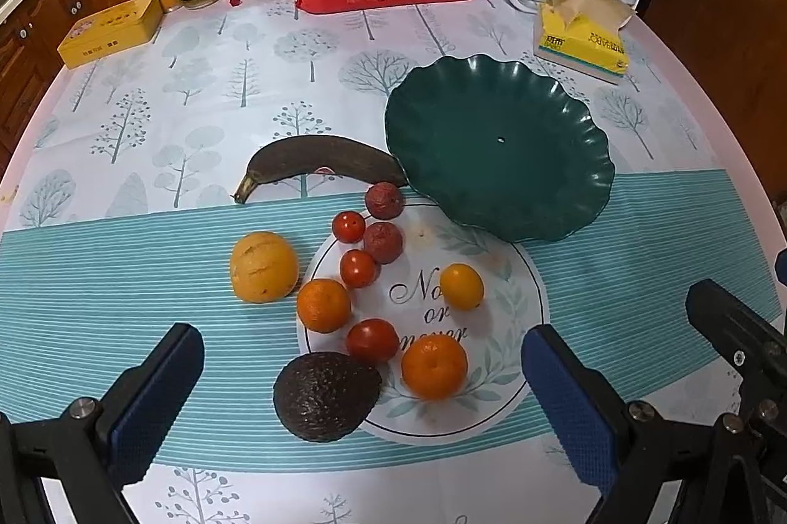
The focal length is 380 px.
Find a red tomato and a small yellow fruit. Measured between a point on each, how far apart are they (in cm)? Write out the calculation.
Red tomato: pixel (372, 341), depth ≈ 25.5 cm
Small yellow fruit: pixel (261, 263), depth ≈ 25.8 cm
Difference in the image plane ≈ 9.4 cm
Depth difference = 25.8 − 25.5 = 0.3 cm
Distance = √(difference in the image plane² + depth difference²) = √(9.4² + 0.3²) = 9.4 cm
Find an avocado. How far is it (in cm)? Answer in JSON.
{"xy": [323, 391], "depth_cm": 21.3}
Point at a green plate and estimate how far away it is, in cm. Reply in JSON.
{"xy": [486, 136], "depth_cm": 37.0}
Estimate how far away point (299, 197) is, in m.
0.344
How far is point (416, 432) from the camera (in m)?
0.242
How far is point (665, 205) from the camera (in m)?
0.333
